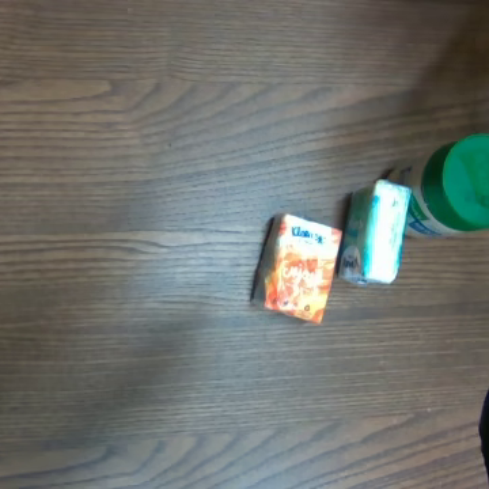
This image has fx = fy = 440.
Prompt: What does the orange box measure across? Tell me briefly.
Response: The estimated width of the orange box is 2.2 inches.

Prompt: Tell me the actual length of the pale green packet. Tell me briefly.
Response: The length of the pale green packet is about 3.0 inches.

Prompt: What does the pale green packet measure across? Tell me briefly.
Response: The pale green packet is approximately 1.8 inches in width.

